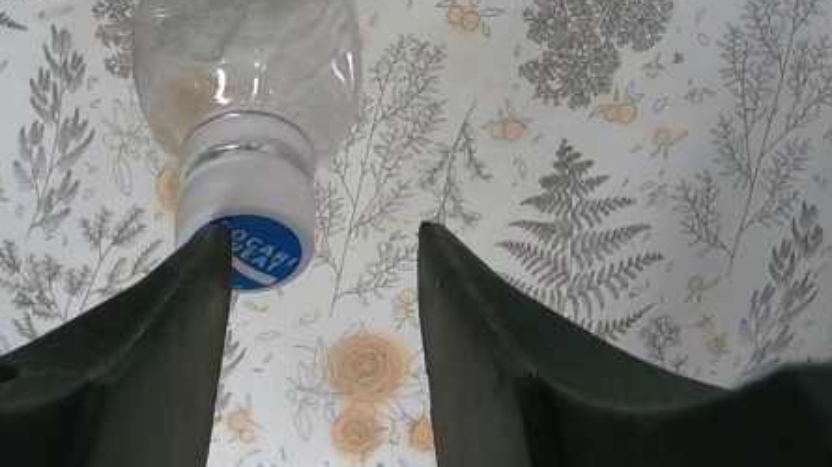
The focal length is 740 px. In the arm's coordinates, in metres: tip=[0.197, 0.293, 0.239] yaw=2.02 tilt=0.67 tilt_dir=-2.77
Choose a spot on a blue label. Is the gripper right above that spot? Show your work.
Blue label: at (268, 251)
Spot straight below the gripper: (321, 232)
Gap right in the image ≈ -0.012 m
Gap up in the image ≈ -0.004 m
Image right, in the arm's axes = (cos(yaw), sin(yaw)) = (cos(2.02), sin(2.02)) = (-0.434, 0.901)
Image up, in the arm's axes = (-sin(yaw), cos(yaw)) = (-0.901, -0.434)
Move = gap right * image right + gap up * image up = -0.012 * (-0.434, 0.901) + (-0.004) * (-0.901, -0.434) = (0.009, -0.009) m
Goal = tip + move = (0.197, 0.293) + (0.009, -0.009) = (0.206, 0.284) m
Distance to move = sqrt(0.009^2 + (-0.009)^2) = 0.013 m
Lined up (within 0.02 m)? 0.013 < 0.02, so yes
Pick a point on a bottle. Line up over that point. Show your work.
Bottle: at (243, 27)
Spot straight below the gripper: (321, 232)
Gap right in the image ≈ -0.018 m
Gap up in the image ≈ 0.041 m
Image right, in the arm's axes = (cos(yaw), sin(yaw)) = (cos(2.02), sin(2.02)) = (-0.434, 0.901)
Image up, in the arm's axes = (-sin(yaw), cos(yaw)) = (-0.901, -0.434)
Move = gap right * image right + gap up * image up = -0.018 * (-0.434, 0.901) + 0.041 * (-0.901, -0.434) = (-0.029, -0.034) m
Goal = tip + move = (0.197, 0.293) + (-0.029, -0.034) = (0.168, 0.259) m
Distance to move = sqrt((-0.029)^2 + (-0.034)^2) = 0.045 m
Lined up before the move (within 0.02 m)? 0.045 >= 0.02, so no
